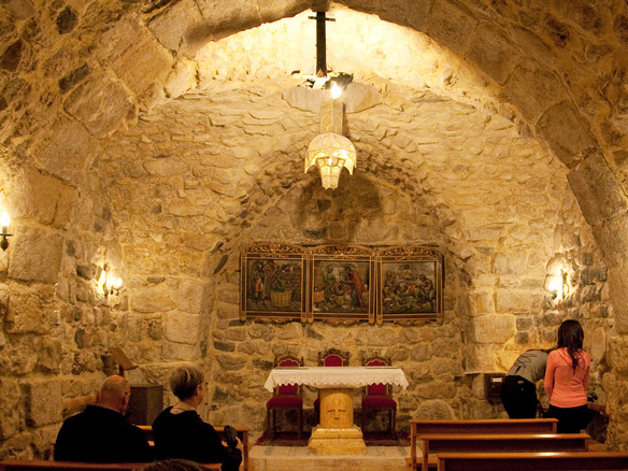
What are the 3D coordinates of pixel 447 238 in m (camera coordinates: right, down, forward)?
(1.59, 0.03, 7.80)

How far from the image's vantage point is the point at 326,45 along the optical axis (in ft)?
20.2

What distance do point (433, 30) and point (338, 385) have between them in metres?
3.83

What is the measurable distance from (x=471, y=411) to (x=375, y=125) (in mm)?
3575

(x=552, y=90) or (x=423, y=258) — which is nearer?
(x=552, y=90)

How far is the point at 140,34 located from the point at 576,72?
2.46m

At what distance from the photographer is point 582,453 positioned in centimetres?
340

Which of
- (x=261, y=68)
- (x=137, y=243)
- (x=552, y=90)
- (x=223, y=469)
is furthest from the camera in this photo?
(x=137, y=243)

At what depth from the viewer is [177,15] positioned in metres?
3.90

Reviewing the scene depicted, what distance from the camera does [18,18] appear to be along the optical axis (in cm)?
313

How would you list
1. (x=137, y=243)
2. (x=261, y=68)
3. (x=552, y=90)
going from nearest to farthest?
1. (x=552, y=90)
2. (x=261, y=68)
3. (x=137, y=243)

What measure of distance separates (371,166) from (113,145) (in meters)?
2.94

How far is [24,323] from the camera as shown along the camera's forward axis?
387 cm

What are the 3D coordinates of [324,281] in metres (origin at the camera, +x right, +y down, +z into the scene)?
(0.13, 0.58, 8.43)

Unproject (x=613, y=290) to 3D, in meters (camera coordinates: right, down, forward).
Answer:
(1.75, 0.32, 3.79)

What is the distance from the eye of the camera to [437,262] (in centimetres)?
842

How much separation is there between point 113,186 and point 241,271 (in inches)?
76.7

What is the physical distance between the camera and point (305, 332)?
27.5ft

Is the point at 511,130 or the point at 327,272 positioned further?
the point at 327,272

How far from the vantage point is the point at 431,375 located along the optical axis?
8300 millimetres

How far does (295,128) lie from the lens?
7.23 metres

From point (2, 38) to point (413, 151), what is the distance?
4922mm
